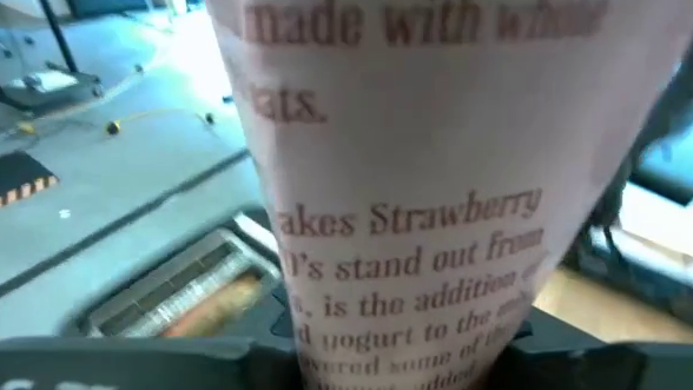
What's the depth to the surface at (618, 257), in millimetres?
557 millimetres
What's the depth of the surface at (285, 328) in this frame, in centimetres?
6.1 centimetres
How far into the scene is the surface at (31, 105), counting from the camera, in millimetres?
2386 millimetres
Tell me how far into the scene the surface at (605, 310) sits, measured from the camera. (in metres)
0.526 metres
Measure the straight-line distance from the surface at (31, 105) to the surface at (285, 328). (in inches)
123.3 inches
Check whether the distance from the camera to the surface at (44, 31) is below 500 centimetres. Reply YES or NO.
YES
